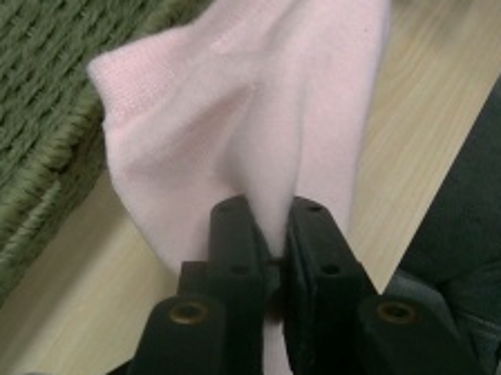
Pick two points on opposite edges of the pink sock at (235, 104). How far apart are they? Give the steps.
Real size: about 6.2 cm
Edges: (107, 124), (374, 83)
Size in the image = sqrt((374 - 107)^2 + (124 - 83)^2) = 270 px
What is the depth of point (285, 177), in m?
0.099
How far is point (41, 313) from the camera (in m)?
0.243
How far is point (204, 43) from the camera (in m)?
0.115
